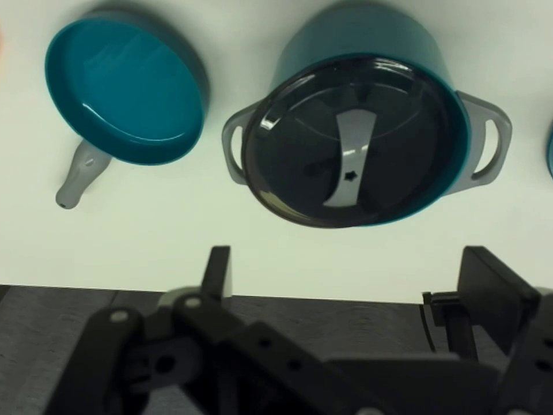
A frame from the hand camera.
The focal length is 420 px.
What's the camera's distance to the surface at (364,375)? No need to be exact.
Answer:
The surface at (364,375) sits about 9 centimeters away.
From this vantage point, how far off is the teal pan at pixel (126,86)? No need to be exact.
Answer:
Somewhere near 31 centimeters.
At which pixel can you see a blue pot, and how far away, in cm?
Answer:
(359,34), 21 centimeters
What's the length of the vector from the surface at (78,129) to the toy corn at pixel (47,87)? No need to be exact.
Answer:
I can't answer that: there isn't a toy corn in the photo.
